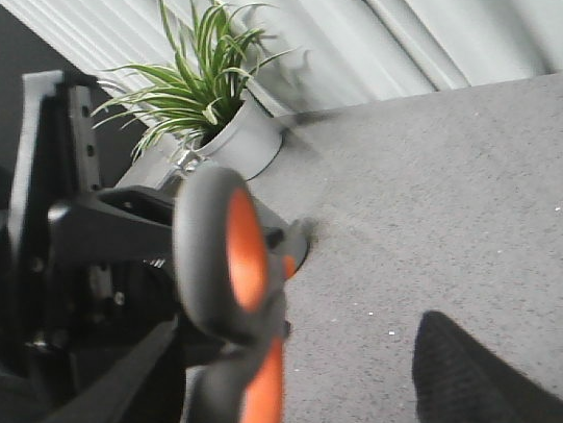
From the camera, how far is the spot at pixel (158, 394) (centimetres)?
About 9.3 centimetres.
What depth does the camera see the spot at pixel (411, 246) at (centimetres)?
It's roughly 60.5 centimetres from the lens.
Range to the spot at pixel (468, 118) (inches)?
Roughly 27.3 inches from the viewpoint.
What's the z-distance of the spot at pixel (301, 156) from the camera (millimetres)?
Close to 1049 millimetres.
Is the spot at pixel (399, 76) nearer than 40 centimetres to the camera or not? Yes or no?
no
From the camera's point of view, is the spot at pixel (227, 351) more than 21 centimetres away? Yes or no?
no
